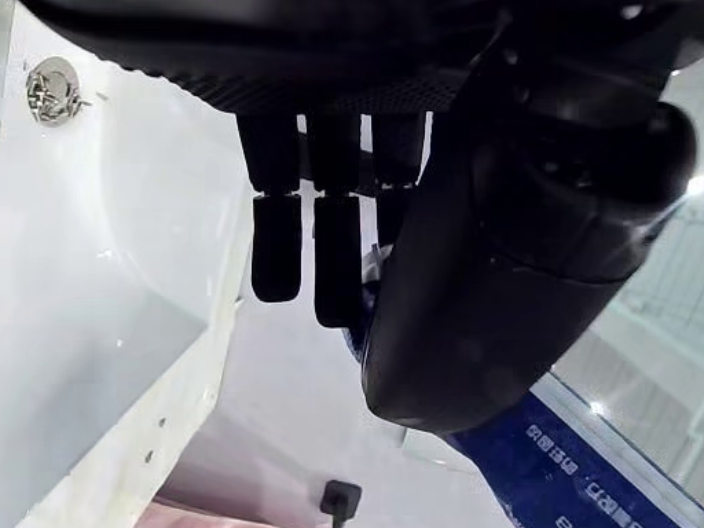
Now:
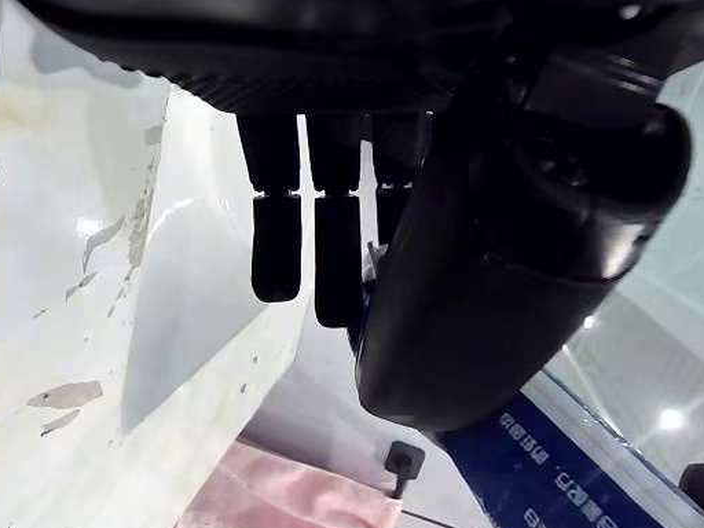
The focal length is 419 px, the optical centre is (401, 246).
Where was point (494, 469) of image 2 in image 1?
on the gripper
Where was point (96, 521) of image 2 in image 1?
out of view
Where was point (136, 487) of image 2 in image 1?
out of view
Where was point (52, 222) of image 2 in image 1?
out of view
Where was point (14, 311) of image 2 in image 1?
out of view
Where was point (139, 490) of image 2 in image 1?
out of view
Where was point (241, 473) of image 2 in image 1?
out of view
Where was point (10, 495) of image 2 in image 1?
out of view
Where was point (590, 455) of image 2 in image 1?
on the gripper
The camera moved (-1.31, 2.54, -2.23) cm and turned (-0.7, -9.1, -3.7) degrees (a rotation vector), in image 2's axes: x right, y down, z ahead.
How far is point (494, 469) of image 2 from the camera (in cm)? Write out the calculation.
In image 1: it moves with the camera, so can't triangulate
Depth by eye ≈ 8.2 cm
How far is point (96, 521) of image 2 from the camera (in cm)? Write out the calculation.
In image 1: out of view, so can't triangulate
Depth by eye ≈ 23.3 cm
